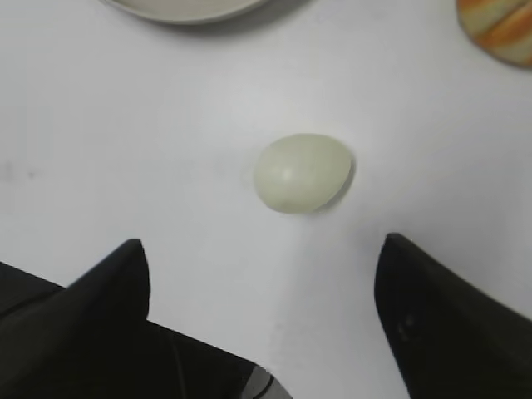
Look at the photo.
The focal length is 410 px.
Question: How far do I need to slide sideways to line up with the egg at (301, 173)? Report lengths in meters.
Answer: Right: 0.023 meters.

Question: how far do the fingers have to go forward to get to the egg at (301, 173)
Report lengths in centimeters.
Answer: 11.4 centimeters.

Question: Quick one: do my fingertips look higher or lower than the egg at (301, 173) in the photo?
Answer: Lower.

